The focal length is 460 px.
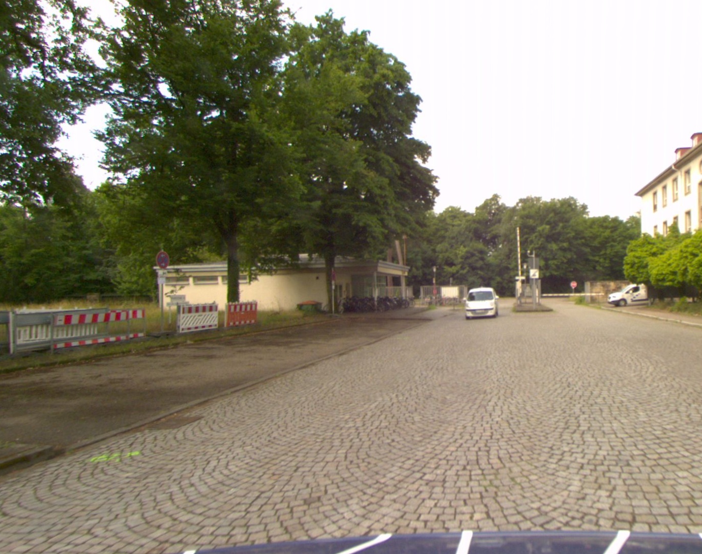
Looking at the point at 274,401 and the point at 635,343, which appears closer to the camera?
the point at 274,401

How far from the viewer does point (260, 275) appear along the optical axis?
1337 inches

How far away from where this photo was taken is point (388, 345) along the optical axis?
15.6 meters

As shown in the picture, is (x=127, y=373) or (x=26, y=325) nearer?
(x=127, y=373)

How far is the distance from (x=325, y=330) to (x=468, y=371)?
13.2m

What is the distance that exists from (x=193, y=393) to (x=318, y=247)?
23404 millimetres

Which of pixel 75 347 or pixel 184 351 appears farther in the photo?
pixel 184 351

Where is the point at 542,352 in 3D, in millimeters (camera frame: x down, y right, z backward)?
(2008, 5067, -11414)

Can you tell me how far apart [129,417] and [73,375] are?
16.1ft

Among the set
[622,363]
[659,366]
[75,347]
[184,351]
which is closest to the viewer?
[659,366]

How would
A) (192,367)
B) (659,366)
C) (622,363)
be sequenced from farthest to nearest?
(192,367) > (622,363) > (659,366)

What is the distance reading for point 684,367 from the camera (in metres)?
8.03

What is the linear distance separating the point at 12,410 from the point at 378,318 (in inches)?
824

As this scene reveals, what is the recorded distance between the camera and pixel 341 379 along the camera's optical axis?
9820 millimetres

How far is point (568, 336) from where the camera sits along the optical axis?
14.5m

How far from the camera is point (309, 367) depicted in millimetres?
11663

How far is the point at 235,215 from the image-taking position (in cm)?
2061

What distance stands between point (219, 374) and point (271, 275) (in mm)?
26605

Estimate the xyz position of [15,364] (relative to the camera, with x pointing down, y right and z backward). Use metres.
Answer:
(2.09, -7.44, -12.98)

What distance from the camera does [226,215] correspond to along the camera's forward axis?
21722 millimetres

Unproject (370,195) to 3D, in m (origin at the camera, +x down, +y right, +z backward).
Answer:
(-5.44, 1.64, -31.99)

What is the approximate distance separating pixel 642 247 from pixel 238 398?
30.0 meters

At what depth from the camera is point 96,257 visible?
7496 cm
